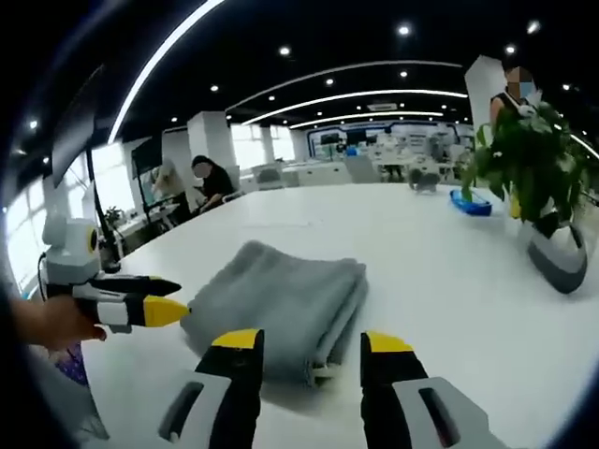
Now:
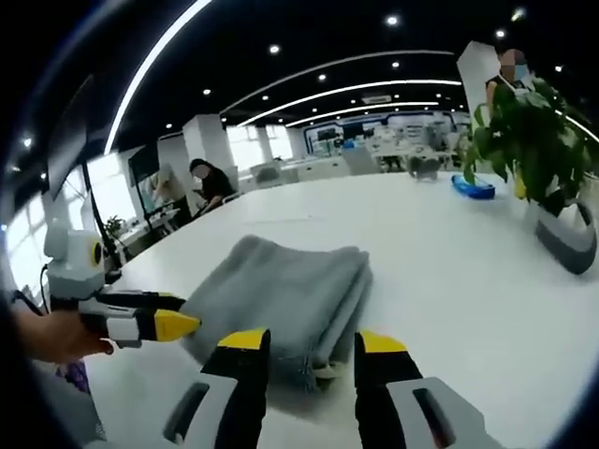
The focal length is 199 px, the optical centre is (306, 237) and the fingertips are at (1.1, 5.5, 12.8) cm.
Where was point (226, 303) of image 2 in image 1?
[232, 306]
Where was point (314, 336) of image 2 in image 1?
[314, 339]
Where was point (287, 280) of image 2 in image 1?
[290, 286]
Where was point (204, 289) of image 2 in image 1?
[210, 291]
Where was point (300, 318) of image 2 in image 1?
[301, 322]
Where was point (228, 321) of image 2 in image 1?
[234, 323]
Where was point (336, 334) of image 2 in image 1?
[334, 338]
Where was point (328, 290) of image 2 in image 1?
[328, 298]
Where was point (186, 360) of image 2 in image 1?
[184, 353]
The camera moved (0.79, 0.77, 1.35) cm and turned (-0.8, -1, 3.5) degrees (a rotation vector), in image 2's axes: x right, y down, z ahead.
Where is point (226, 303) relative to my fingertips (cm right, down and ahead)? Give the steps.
Same point in image 1: (232, 306)
Lens distortion: too large to triangulate
Depth by eye ~ 18.0 cm
Right of the camera ~ -8.1 cm
Down from the camera ~ 6.6 cm
From the fingertips = (right, down, depth) - fingertips = (-8.1, 6.6, 18.0) - (1.1, 5.5, 12.8) = (-9.2, 1.1, 5.2) cm
Between the fingers? no
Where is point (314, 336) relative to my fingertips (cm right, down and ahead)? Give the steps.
Same point in image 1: (314, 339)
Lens distortion: small
Corrected for the turn = (314, 339) rotated by (0.8, 1, -3.5) degrees = (324, 335)
Shift in x = 324 - 314 = 10 px
Pixels from centre = 324 - 306 = 18 px
Depth = (focal length * move right - pixels from centre * move ahead) / shift = (199 * 0.79 - 18 * 1.35) / 10 = (157.21 - 24.3) / 10 = 132.91 / 10 = 13.3 cm
Right of the camera ~ 0.6 cm
Down from the camera ~ 7.2 cm
From the fingertips = (right, down, depth) - fingertips = (0.6, 7.2, 13.3) - (1.1, 5.5, 12.8) = (-0.5, 1.7, 0.5) cm
Between the fingers? maybe
